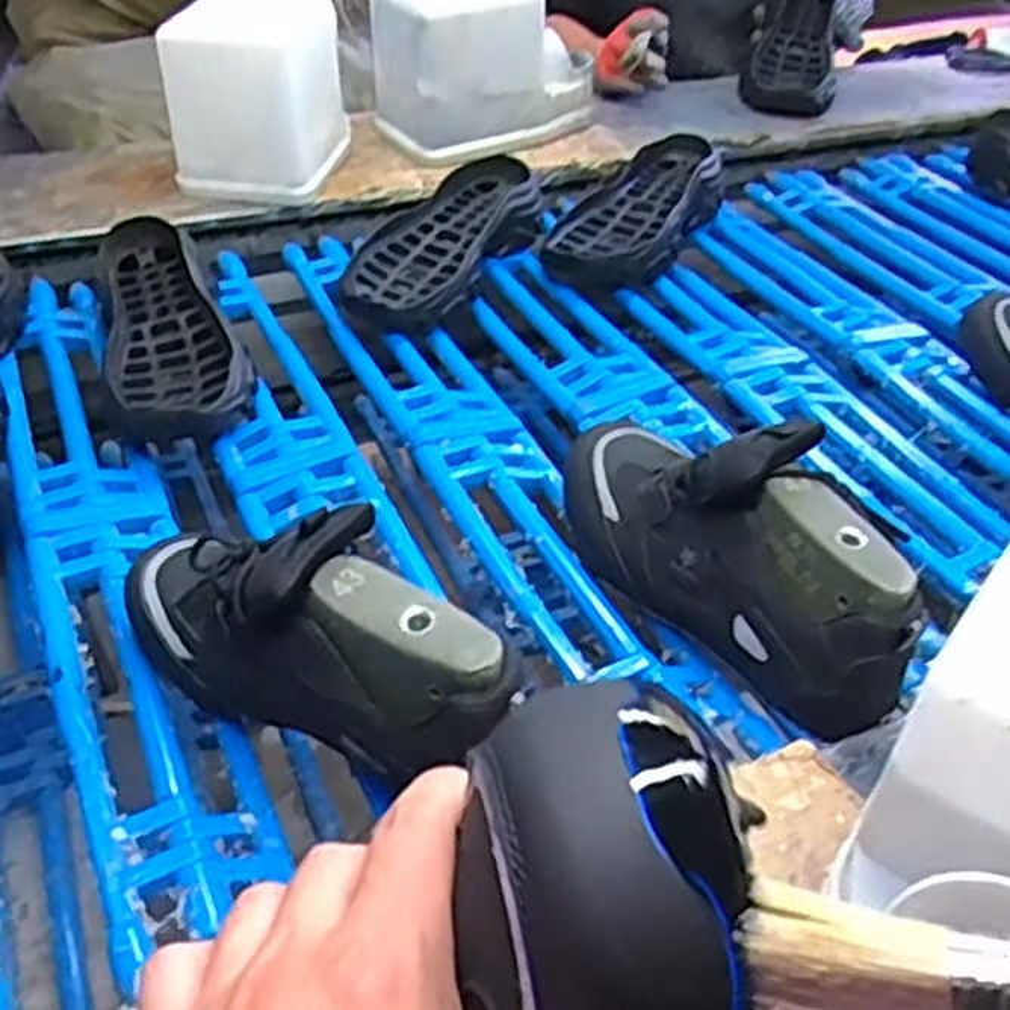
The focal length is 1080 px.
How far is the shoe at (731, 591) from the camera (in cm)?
66.5
